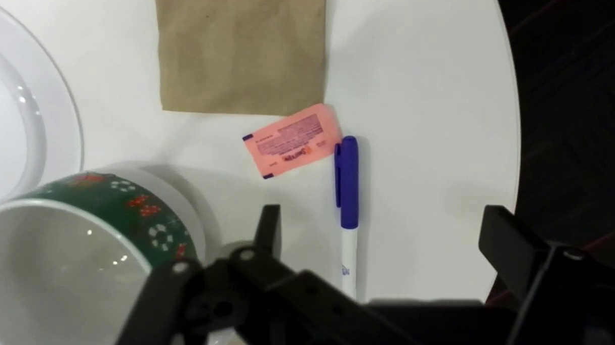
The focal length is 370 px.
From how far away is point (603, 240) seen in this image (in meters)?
1.007

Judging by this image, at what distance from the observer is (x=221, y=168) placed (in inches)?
10.38

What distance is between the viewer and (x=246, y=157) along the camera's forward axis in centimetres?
25.9

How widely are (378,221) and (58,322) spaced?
224mm

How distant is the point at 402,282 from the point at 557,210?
94.1cm

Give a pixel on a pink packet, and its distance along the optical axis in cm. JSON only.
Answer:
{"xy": [294, 141], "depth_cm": 25.0}

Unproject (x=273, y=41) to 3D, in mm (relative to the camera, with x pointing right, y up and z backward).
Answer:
(-21, 81, -232)

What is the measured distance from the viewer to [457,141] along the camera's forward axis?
9.50 inches

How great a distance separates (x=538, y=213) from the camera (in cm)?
100.8

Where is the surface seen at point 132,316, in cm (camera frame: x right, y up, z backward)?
(-4.2, -3.5, -8.9)

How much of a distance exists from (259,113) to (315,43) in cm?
5.7

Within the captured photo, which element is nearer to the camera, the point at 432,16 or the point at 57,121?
the point at 432,16

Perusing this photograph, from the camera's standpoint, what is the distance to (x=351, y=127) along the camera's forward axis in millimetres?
246

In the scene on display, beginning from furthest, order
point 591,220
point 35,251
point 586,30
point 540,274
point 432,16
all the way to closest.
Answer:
point 591,220
point 586,30
point 35,251
point 432,16
point 540,274

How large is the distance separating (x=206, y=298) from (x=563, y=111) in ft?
3.475

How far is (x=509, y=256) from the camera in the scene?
136mm

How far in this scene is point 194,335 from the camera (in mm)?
110

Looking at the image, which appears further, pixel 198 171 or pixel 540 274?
pixel 198 171
